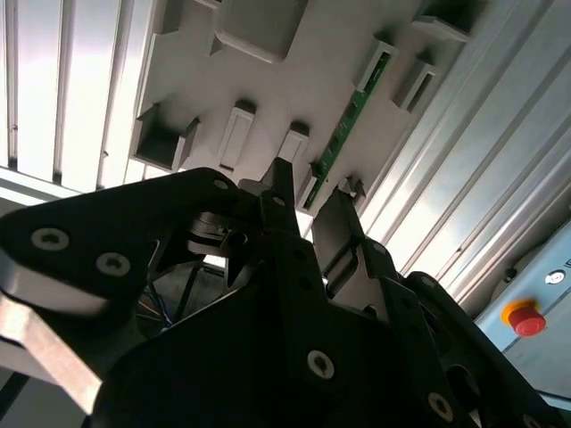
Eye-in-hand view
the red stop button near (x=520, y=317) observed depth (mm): 334
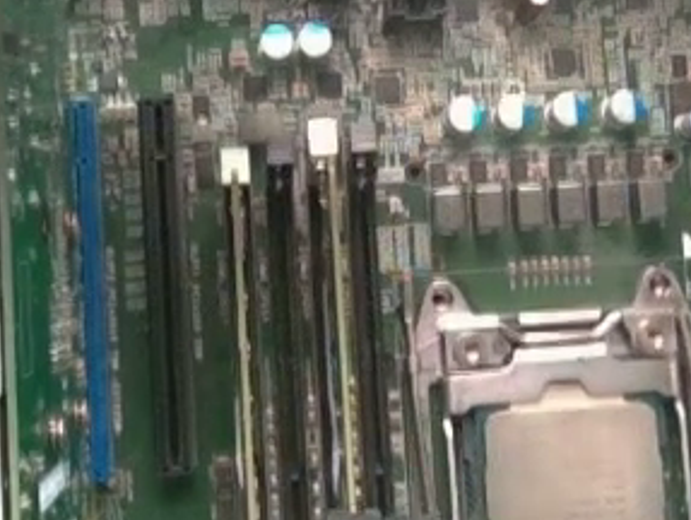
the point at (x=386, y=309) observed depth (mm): 241
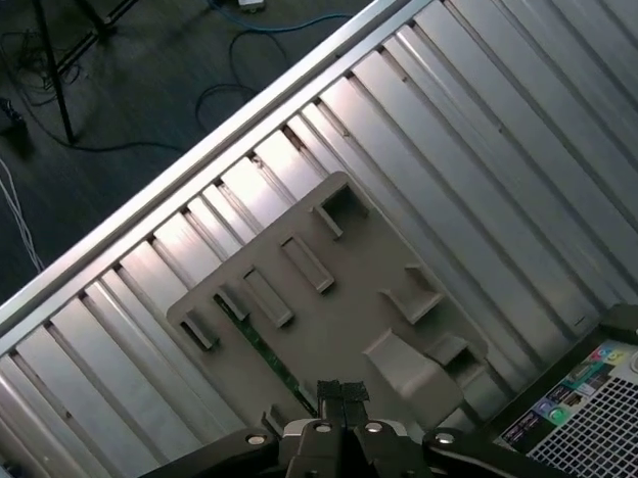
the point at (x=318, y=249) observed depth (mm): 364
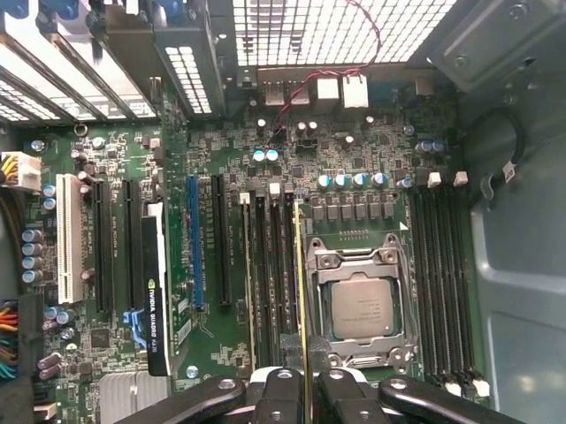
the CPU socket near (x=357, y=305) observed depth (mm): 246
